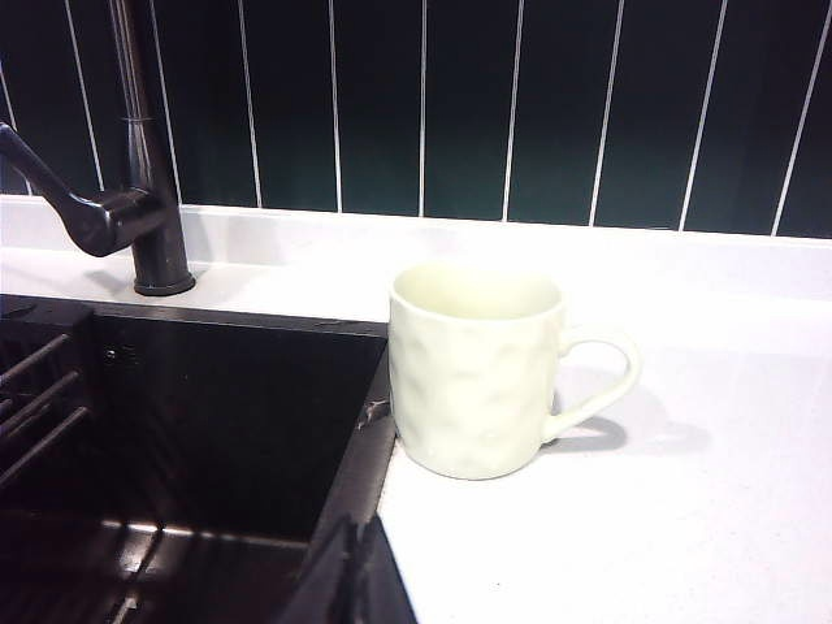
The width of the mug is 12 cm.
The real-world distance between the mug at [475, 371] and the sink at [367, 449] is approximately 8 cm.
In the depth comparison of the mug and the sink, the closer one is the mug.
